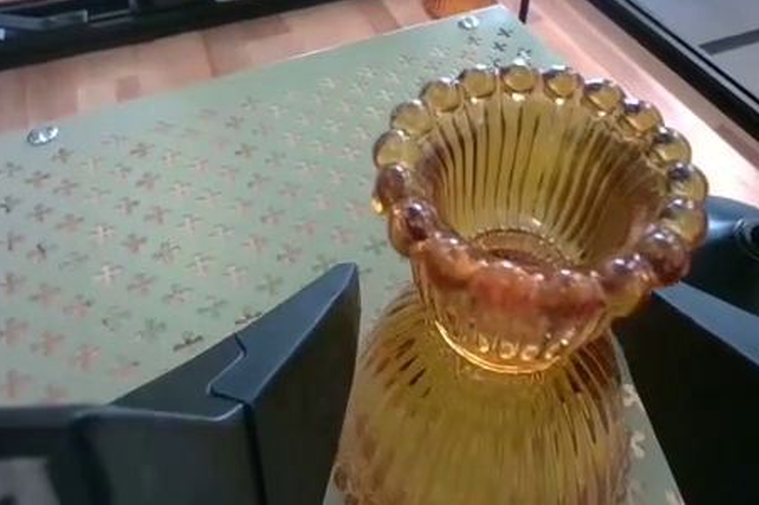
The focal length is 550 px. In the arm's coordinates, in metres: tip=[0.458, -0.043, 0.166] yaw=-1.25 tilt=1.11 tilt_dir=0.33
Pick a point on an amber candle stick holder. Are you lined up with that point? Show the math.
Amber candle stick holder: pixel (541, 187)
Where the gripper would land, going straight down: (501, 295)
Error right in the picture ~ 0.007 m
Error up in the picture ~ 0.007 m
Picture right, in the arm's axes = (cos(yaw), sin(yaw)) = (cos(-1.25), sin(-1.25)) = (0.315, -0.949)
Picture up, in the arm's axes = (-sin(yaw), cos(yaw)) = (0.949, 0.315)
Move = error right * picture right + error up * picture up = 0.007 * (0.315, -0.949) + 0.007 * (0.949, 0.315) = (0.009, -0.004) m
Target = tip + move = (0.458, -0.043) + (0.009, -0.004) = (0.467, -0.047) m
Length of the move = sqrt(0.009**2 + (-0.004)**2) = 0.010 m
Lined up (within 0.02 m)? 0.010 < 0.02, so yes
